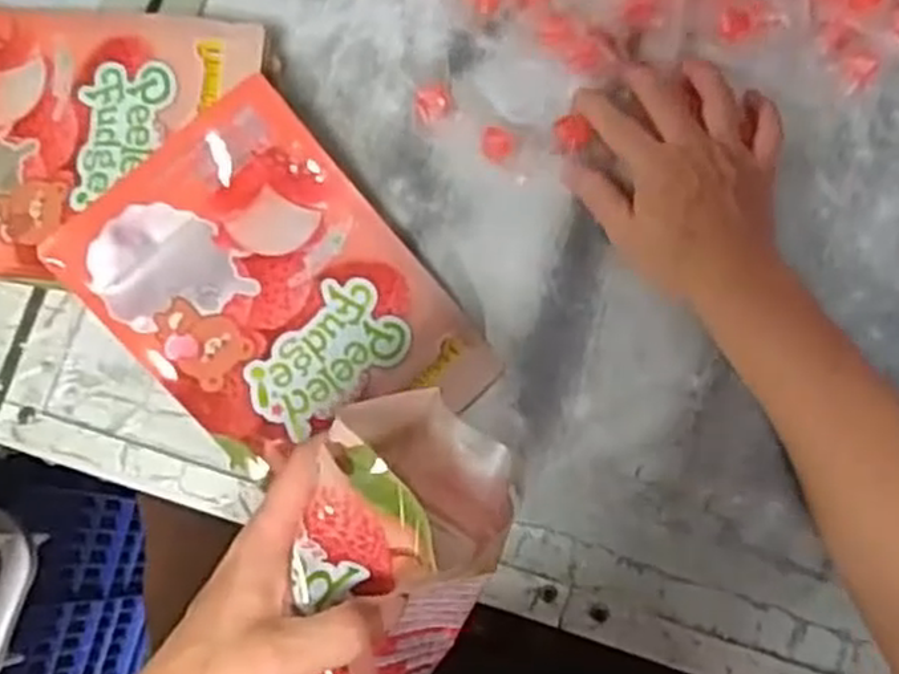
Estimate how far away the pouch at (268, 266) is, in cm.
54.4
